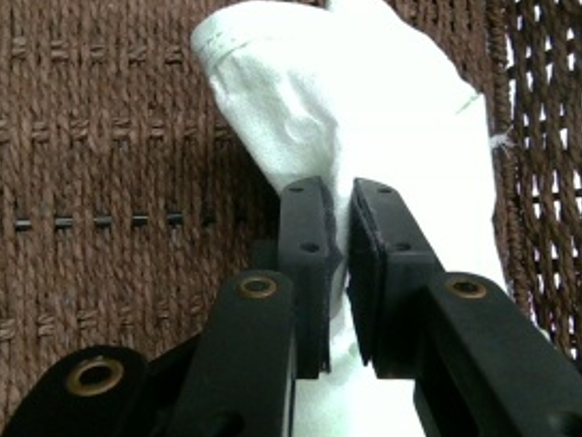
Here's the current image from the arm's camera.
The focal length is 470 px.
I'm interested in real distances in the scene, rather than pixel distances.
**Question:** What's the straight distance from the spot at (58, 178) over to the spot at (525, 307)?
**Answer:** 173 millimetres

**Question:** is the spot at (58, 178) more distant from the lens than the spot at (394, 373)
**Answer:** yes

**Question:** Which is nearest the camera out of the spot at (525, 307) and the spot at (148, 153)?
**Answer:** the spot at (148, 153)

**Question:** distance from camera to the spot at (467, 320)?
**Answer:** 66 millimetres

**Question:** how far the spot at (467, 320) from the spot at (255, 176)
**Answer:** 104 millimetres

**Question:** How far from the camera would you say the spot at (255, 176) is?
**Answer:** 158 millimetres

